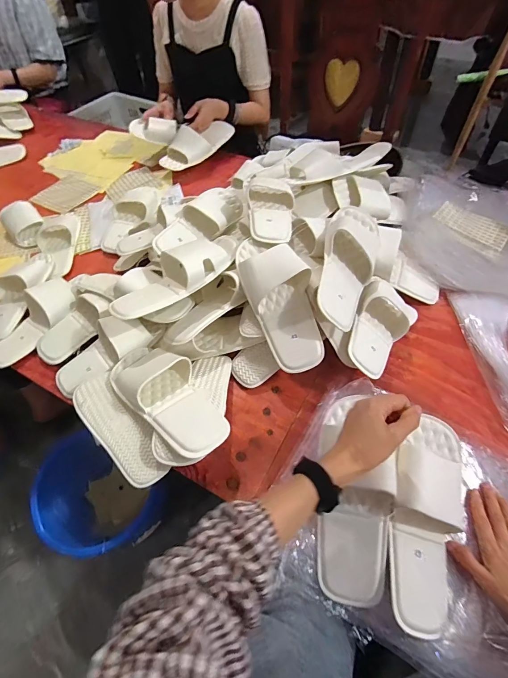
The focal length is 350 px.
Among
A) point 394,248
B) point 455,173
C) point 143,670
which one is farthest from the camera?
point 455,173

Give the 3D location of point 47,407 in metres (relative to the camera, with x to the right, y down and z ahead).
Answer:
(-0.625, 0.208, 1.047)

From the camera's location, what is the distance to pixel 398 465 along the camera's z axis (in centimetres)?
46.1

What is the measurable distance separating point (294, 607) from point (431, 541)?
209 millimetres

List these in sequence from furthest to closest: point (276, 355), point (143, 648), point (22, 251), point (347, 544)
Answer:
point (22, 251), point (276, 355), point (347, 544), point (143, 648)

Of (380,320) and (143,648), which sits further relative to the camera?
(380,320)

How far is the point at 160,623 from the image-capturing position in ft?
0.769

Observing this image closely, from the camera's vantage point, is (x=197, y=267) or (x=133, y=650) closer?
(x=133, y=650)

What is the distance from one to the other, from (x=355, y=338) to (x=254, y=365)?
0.187 metres

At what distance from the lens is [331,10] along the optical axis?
3.227 ft

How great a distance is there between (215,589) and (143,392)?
35.8cm

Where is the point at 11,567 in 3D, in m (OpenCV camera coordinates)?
(-0.648, 0.611, 0.922)

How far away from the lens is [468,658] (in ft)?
1.346

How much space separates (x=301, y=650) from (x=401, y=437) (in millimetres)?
296

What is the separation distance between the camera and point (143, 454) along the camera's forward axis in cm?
54.6

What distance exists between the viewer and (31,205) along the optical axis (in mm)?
971

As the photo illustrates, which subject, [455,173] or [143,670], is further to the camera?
[455,173]

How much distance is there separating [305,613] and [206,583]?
265 mm

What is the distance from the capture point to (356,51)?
1.000 metres

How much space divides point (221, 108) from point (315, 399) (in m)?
0.982

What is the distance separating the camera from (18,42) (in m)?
1.601

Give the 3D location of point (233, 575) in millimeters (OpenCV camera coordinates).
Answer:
(-17, 197, 287)

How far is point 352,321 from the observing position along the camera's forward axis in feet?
1.957
